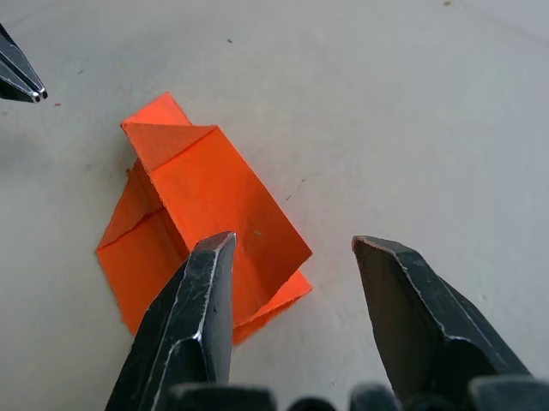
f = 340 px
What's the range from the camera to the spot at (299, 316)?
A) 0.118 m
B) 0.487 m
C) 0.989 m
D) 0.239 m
A) 0.118 m
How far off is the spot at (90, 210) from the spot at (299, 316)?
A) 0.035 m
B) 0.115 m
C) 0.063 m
B) 0.115 m
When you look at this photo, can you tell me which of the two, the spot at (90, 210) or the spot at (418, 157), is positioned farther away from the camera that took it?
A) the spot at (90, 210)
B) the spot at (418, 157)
A) the spot at (90, 210)
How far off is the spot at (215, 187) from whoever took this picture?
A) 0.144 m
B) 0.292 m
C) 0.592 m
A) 0.144 m
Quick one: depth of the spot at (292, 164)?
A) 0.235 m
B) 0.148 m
B) 0.148 m
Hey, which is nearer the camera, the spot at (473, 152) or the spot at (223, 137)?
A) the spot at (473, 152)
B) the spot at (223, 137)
A) the spot at (473, 152)
